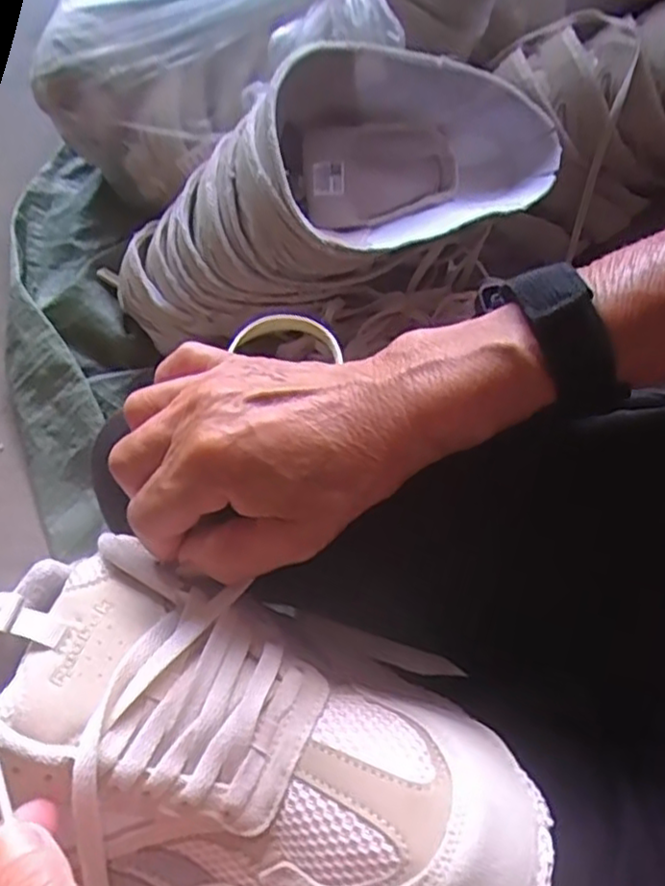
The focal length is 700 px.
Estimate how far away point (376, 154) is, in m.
0.509
